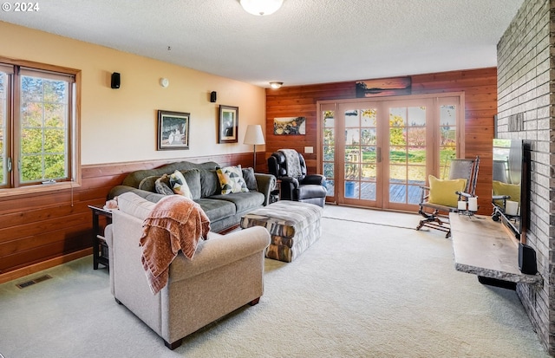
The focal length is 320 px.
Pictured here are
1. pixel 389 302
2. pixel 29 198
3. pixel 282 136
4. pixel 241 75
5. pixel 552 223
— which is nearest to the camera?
pixel 552 223

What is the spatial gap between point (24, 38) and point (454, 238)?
14.4 ft

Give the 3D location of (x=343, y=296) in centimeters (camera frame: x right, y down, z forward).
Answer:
(55, 98, 269)

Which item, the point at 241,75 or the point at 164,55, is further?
the point at 241,75

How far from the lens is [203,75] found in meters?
5.24

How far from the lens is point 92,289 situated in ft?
9.29

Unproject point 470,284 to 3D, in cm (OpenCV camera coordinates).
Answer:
(173, 95, 290)

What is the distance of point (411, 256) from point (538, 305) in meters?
1.50

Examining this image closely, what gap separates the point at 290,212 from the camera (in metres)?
3.77

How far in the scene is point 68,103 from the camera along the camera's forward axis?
3533 mm

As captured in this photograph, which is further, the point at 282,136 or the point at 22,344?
the point at 282,136

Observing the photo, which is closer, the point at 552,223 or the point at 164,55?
the point at 552,223

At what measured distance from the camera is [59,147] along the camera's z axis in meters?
3.52

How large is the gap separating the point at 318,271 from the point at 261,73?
137 inches

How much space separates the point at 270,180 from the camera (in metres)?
5.11

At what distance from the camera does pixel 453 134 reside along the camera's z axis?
5293 mm

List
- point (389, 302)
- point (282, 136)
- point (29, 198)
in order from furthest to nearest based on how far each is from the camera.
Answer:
point (282, 136)
point (29, 198)
point (389, 302)

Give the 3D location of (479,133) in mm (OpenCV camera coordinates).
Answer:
(3172, -706, 5066)

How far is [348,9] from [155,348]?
2935mm

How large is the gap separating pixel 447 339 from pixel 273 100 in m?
5.63

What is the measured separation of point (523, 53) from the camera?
262 centimetres

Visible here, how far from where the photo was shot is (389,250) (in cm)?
380

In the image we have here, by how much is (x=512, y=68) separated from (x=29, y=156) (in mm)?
4749
